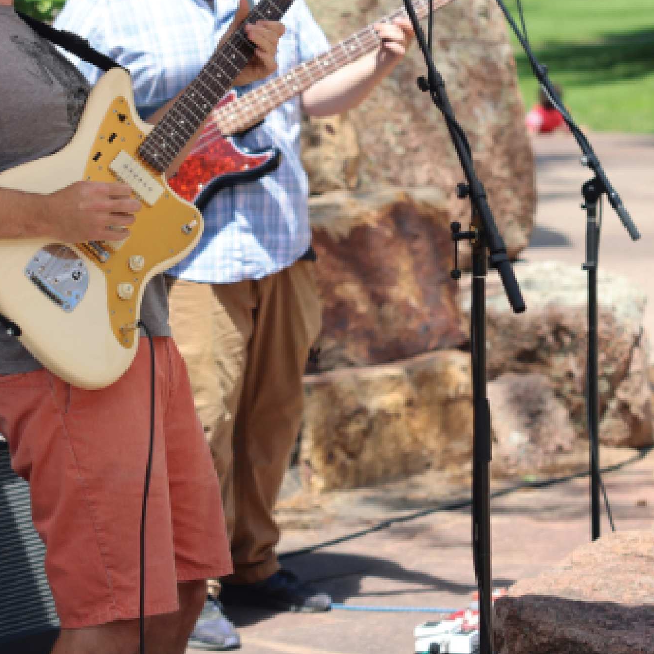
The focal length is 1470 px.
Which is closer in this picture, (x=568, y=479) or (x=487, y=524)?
(x=487, y=524)

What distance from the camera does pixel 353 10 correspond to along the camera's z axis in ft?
20.0

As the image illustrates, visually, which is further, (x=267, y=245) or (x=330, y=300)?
(x=330, y=300)

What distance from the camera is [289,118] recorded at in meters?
4.11

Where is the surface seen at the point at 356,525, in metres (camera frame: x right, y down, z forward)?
(0.10, 0.70, 5.20)

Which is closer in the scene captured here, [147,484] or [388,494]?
[147,484]

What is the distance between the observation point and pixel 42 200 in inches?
95.0

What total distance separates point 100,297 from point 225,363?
1.59 metres

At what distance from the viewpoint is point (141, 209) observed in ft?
8.58

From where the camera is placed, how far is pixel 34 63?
8.01 feet

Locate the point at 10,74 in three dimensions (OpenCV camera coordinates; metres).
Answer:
(-0.52, -0.41, 2.38)

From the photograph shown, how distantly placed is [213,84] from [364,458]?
294cm

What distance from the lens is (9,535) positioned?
3679mm

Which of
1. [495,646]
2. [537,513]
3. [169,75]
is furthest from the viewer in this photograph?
[537,513]

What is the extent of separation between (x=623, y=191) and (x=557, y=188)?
59cm

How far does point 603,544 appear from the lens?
3.60 m

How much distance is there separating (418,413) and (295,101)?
1954 mm

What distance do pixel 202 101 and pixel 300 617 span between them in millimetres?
1962

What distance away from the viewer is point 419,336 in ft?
19.4

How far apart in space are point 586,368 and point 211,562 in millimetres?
3303

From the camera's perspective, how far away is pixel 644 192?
1258cm

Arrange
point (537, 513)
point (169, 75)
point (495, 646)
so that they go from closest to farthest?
point (495, 646) → point (169, 75) → point (537, 513)

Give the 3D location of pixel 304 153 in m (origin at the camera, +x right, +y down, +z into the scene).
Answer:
(-0.09, -0.69, 5.84)
